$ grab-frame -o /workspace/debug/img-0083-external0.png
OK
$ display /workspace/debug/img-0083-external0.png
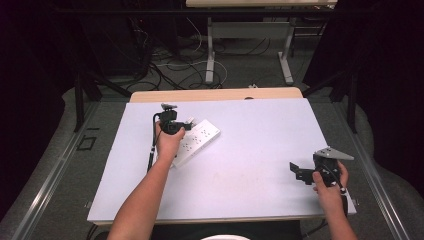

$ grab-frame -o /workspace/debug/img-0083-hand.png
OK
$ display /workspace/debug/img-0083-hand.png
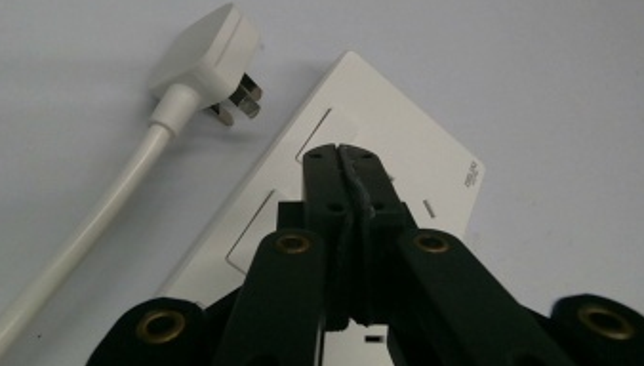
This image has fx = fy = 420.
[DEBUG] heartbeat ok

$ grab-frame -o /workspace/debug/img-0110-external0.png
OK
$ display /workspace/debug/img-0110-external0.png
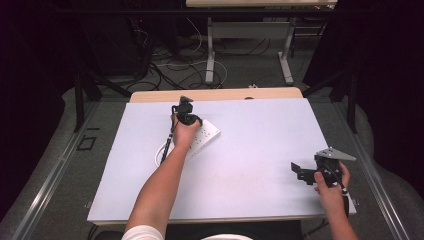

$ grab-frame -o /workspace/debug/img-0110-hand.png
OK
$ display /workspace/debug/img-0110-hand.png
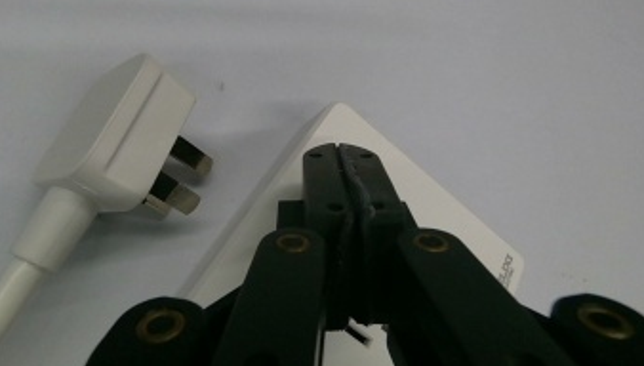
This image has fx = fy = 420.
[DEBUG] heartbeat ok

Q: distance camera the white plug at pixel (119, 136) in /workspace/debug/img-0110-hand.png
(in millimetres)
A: 88 millimetres.
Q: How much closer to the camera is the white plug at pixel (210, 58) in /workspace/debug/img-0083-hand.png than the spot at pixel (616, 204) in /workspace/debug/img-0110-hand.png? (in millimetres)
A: 71 millimetres.
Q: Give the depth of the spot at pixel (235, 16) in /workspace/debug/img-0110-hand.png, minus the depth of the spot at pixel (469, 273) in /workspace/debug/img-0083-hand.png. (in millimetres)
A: 80 millimetres.
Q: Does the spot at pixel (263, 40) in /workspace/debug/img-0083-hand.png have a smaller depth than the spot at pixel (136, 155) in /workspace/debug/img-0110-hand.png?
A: No.
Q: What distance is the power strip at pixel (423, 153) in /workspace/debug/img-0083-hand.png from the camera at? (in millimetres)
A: 177 millimetres.
